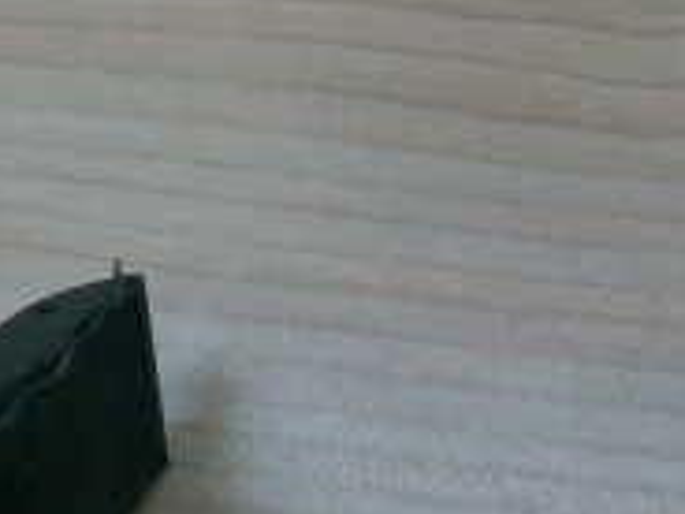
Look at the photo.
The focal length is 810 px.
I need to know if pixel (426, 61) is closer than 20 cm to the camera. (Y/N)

Y

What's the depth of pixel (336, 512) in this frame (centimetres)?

approximately 9.4 cm

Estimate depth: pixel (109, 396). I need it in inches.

approximately 3.1 in

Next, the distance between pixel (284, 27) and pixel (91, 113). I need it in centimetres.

approximately 3.1 cm

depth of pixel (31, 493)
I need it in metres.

approximately 0.069 m

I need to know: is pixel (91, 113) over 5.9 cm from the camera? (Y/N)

Y

